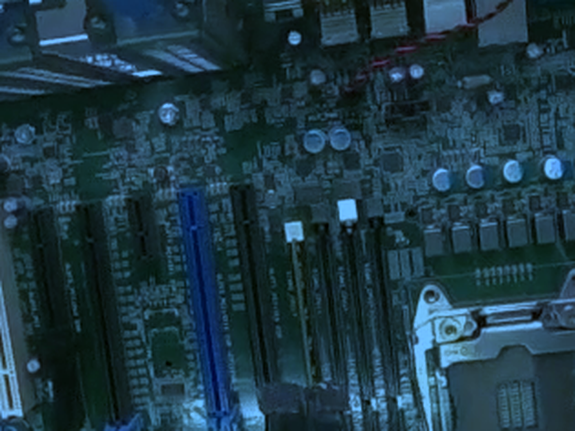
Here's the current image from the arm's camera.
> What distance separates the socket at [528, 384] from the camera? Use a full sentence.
The picture puts the socket at [528, 384] at a depth of 0.287 m.
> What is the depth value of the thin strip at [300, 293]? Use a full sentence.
The scene depth at the thin strip at [300, 293] is 0.281 m.
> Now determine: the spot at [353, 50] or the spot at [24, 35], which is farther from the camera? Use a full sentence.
Ranking the spot at [353, 50] and the spot at [24, 35] by depth, the farther comes out as the spot at [353, 50].
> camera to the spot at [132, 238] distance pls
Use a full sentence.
The spot at [132, 238] appears at a camera distance of 0.283 m.
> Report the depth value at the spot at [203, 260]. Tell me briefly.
The depth of the spot at [203, 260] is 0.279 m.
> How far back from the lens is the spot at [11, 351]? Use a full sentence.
Relative to the camera, the spot at [11, 351] sits at a depth of 0.281 m.
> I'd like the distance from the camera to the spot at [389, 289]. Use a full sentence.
From the lens, the spot at [389, 289] is about 0.283 m away.
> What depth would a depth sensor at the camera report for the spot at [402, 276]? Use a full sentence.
Looking through the camera, the spot at [402, 276] is about 0.286 m away.
